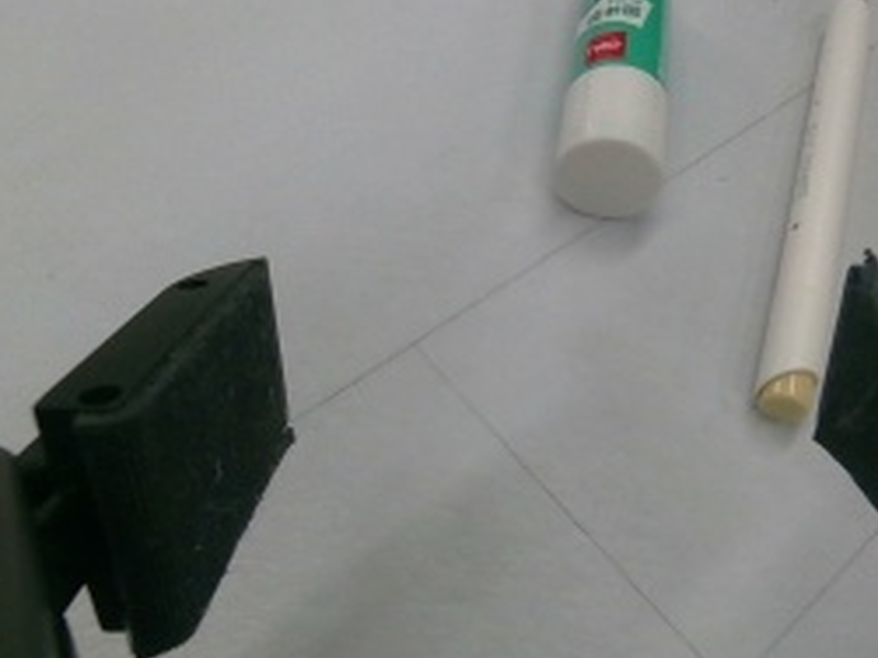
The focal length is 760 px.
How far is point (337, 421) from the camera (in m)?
0.15
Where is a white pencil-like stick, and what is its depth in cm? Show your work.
Position in the image: (799, 323)
Edge pixels: (790, 203), (845, 214)
Span in the image = sqrt((845 - 790)^2 + (214 - 203)^2) = 56 px
Real span: about 1.3 cm
Depth = focal length * real span / span in the image = 760 * 1.3 / 56 = 17.6 cm
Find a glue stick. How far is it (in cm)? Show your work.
Position in the image: (613, 120)
Edge pixels: (569, 87), (664, 89)
Span in the image = sqrt((664 - 569)^2 + (89 - 87)^2) = 95 px
Real span: about 2.2 cm
Depth = focal length * real span / span in the image = 760 * 2.2 / 95 = 17.6 cm
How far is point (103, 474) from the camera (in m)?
0.07
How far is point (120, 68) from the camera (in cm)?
20.2
